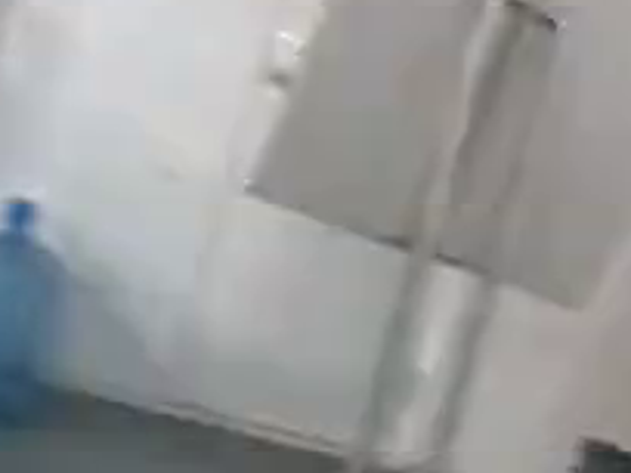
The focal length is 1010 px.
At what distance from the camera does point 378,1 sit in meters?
1.320

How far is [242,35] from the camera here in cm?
324.2

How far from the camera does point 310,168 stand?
1362 mm

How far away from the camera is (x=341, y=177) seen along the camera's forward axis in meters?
1.378

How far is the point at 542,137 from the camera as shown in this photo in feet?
4.731

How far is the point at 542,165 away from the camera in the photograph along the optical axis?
1.456 meters
